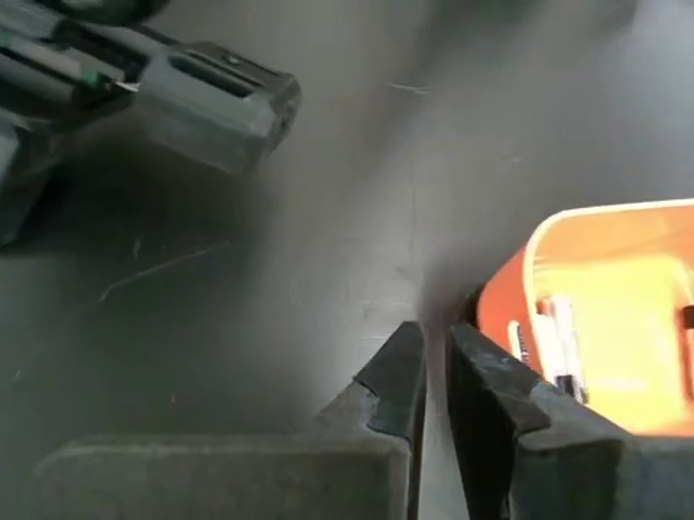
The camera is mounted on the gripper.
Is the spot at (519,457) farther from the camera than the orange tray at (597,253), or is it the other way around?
orange tray at (597,253)
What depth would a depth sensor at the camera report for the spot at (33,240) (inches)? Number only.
7.6
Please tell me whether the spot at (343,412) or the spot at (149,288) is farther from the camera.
spot at (149,288)
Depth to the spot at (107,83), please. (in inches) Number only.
6.1
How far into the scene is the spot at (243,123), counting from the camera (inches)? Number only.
5.2
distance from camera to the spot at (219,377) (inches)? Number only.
7.4
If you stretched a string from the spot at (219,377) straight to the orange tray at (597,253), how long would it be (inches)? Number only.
7.2
